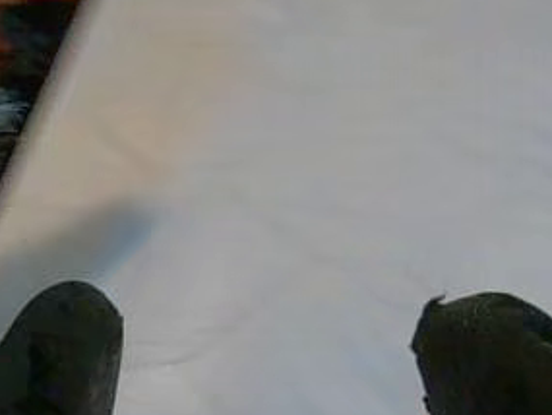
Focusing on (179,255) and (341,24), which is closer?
(179,255)

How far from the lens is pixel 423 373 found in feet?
0.333

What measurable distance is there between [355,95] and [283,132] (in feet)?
0.174

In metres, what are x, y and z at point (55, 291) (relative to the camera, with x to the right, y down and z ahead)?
(-0.029, 0.011, 0.099)

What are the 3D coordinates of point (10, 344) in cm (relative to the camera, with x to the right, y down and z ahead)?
(-2.9, 1.5, 8.3)

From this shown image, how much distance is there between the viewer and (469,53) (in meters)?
0.497

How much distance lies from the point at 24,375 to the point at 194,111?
0.411 metres

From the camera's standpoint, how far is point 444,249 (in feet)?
1.231

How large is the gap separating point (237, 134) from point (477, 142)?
0.434ft

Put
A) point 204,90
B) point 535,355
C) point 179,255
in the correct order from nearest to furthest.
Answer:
point 535,355 → point 179,255 → point 204,90

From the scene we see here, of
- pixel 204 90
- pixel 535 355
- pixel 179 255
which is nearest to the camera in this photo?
pixel 535 355

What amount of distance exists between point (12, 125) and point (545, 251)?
0.792 feet

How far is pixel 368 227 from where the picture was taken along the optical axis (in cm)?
39.0

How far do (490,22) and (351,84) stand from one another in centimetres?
10.9

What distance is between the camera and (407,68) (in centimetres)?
49.1

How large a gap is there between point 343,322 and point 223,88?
0.202m

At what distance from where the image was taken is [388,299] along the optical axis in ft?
1.166

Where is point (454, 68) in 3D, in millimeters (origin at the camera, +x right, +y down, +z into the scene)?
(106, -82, 486)

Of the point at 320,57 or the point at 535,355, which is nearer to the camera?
the point at 535,355

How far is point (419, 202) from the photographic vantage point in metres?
0.400

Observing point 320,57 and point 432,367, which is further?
point 320,57

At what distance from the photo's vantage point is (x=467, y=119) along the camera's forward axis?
0.448 m

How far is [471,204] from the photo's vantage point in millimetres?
396
